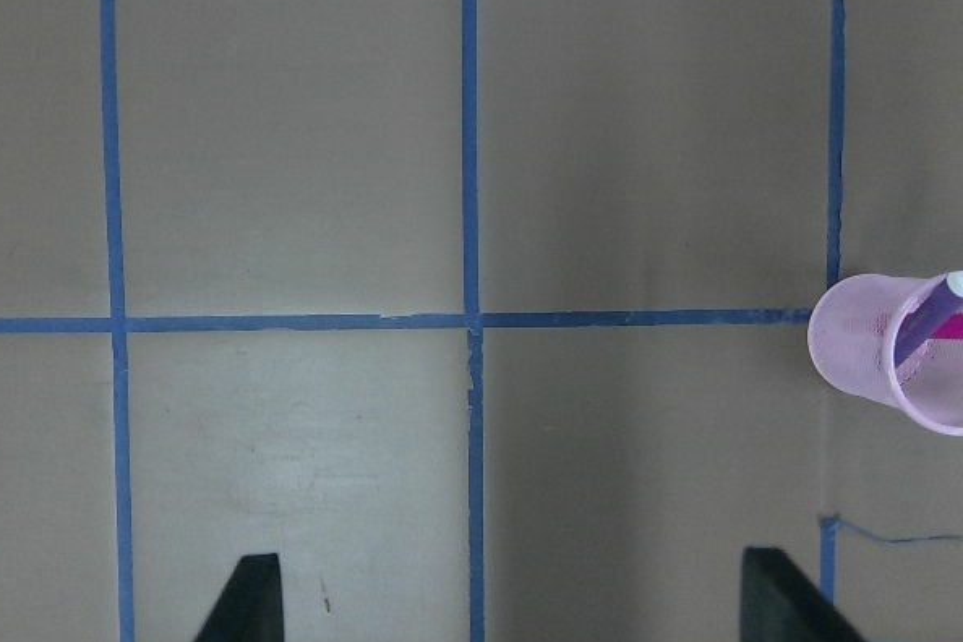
Based on this wrist cam shot, is the cup at (873, 365) left of where the TCP is now?
Answer:
no
What is the projected distance from the fingertips to the cup at (873, 365) along the approach direction?
Answer:
0.271 m
